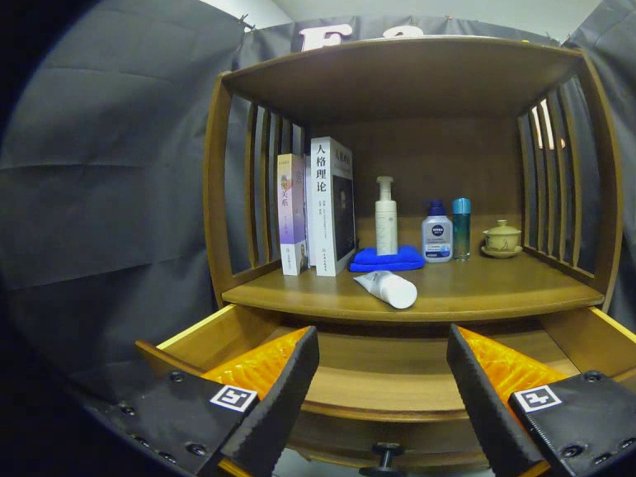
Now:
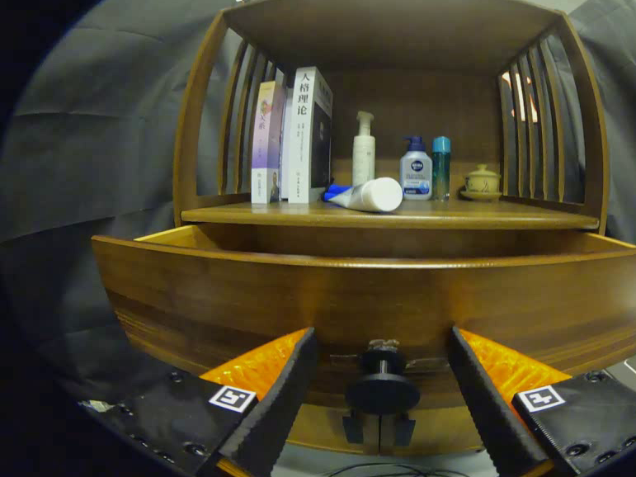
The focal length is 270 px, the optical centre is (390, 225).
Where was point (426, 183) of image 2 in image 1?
[446, 246]
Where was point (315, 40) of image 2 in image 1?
[328, 100]
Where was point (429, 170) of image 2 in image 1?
[449, 233]
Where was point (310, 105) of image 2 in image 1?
[329, 180]
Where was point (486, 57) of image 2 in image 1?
[505, 102]
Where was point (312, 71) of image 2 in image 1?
[326, 142]
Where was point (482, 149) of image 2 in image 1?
[504, 197]
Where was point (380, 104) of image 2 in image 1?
[400, 156]
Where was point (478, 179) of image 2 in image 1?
[498, 238]
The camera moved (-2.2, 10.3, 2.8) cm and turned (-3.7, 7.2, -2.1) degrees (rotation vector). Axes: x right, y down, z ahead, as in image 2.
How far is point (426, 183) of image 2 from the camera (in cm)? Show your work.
Same point in image 1: (446, 246)
Lens distortion: too large to triangulate
Estimated depth ≈ 49.0 cm
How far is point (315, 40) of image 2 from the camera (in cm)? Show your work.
Same point in image 1: (328, 100)
Lens distortion: too large to triangulate
Estimated depth ≈ 39.3 cm
